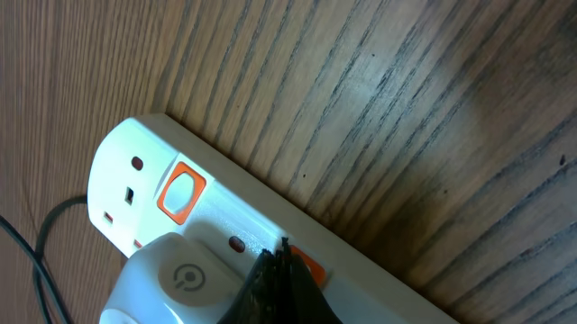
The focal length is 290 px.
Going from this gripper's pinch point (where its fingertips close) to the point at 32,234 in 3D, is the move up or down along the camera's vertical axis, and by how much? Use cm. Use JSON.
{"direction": "down", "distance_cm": 2.9}

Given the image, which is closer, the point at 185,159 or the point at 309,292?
the point at 309,292

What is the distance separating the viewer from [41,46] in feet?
0.576

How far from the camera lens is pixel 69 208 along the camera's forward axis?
210 millimetres

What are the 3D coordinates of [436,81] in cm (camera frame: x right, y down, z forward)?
(4.5, -2.4, 8.7)

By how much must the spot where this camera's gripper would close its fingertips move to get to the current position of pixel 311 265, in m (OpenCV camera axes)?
(0.009, 0.001, 0.004)

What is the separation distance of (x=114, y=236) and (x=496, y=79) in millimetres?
165

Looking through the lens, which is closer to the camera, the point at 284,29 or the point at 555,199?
the point at 555,199

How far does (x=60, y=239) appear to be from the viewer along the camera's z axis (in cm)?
22.9

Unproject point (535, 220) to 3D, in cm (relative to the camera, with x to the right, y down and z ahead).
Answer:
(7.2, 1.7, 8.4)

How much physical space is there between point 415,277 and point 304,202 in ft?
0.159

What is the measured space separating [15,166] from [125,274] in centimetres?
22.2

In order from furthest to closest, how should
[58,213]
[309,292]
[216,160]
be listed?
[58,213], [216,160], [309,292]

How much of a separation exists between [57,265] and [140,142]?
8.03 inches

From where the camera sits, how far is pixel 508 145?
8.3 centimetres

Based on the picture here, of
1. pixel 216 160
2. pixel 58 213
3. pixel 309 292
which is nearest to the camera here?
pixel 309 292

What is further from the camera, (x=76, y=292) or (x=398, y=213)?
(x=76, y=292)

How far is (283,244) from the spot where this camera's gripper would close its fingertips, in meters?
0.008

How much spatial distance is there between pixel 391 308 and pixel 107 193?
128 millimetres

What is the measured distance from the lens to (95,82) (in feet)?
0.528

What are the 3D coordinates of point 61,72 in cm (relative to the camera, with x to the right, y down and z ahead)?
(-13.4, -5.3, 17.3)

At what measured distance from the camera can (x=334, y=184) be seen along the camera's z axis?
0.362 ft

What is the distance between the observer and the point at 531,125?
79 millimetres

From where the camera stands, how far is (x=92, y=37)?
0.153 metres

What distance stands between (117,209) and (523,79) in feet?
0.521

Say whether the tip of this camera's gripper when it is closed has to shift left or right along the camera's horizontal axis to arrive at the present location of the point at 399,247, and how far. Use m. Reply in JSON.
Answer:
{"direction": "right", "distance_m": 0.041}

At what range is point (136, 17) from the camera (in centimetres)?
13.5
